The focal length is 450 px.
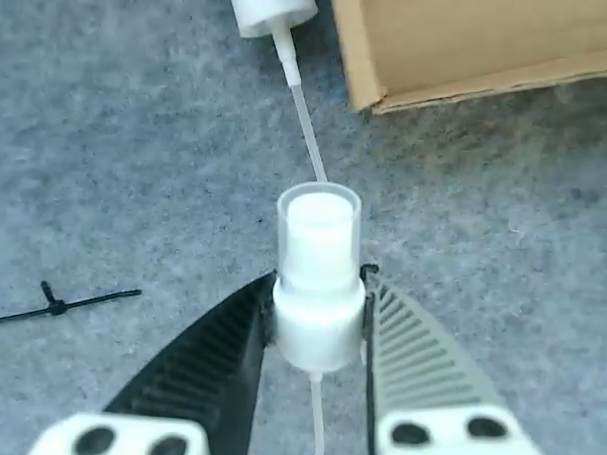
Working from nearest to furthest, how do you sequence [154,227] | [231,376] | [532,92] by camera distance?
1. [231,376]
2. [532,92]
3. [154,227]

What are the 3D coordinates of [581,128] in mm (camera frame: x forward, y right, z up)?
(139, 85, 30)

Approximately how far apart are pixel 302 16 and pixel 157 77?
0.174 ft

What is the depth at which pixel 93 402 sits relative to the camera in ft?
0.620

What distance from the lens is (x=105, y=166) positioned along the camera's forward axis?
6.23 inches

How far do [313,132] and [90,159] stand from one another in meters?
0.078

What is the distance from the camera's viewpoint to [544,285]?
0.155 m

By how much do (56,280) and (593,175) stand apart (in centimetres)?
19.1

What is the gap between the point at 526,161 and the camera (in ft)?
0.472

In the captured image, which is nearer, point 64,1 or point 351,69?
point 351,69

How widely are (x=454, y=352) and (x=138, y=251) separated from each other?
0.385 feet

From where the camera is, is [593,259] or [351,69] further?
[593,259]

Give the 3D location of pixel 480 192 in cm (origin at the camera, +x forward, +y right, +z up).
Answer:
(14.8, 5.7, 1.1)

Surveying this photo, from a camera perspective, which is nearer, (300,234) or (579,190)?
(300,234)

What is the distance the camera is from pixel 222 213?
6.26 inches

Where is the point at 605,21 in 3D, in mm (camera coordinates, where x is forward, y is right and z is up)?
(128, 86, 59)

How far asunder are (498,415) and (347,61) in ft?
0.247

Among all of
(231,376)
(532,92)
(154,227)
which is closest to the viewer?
(231,376)

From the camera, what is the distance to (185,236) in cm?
16.3

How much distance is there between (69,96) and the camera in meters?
0.152

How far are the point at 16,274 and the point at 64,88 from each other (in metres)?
0.075

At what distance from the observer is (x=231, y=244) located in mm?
162

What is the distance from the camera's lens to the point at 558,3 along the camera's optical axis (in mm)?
128
